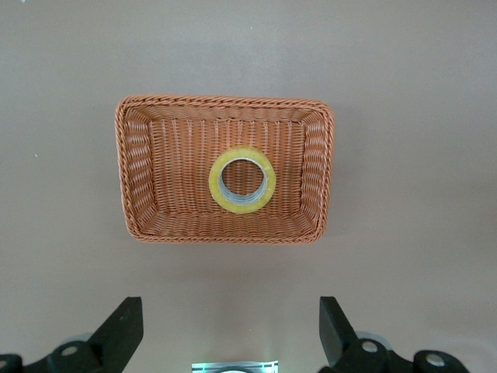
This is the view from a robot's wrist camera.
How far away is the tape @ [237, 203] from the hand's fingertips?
35.4 centimeters.

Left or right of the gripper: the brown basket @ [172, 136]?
Left.

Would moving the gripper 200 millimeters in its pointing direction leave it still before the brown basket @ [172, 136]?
Yes.

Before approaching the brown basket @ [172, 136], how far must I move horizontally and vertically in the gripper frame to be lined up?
Left: 12.8 centimeters, up: 12.4 centimeters.

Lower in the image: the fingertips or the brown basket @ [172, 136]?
The fingertips.

